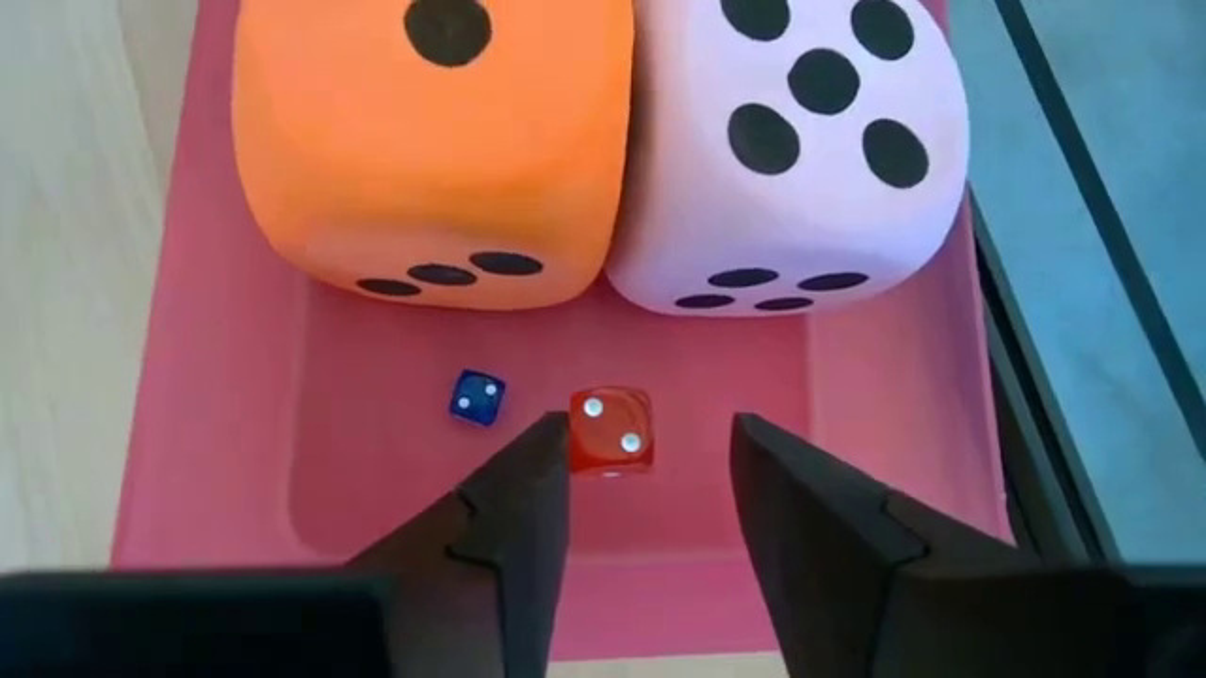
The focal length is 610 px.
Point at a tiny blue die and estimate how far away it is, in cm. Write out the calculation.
Location: (477, 394)
Edges: (453, 390), (500, 404)
Size in the image = √((500 - 453)² + (404 - 390)²) = 49 px
True size ≈ 1.4 cm
Depth = focal length · true size / size in the image = 610 · 1.4 / 49 = 17.4 cm
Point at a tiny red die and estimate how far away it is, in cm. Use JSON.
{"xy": [611, 432], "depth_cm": 10.3}
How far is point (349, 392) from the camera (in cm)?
18.2
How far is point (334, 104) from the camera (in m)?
0.115
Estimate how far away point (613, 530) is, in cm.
19.1
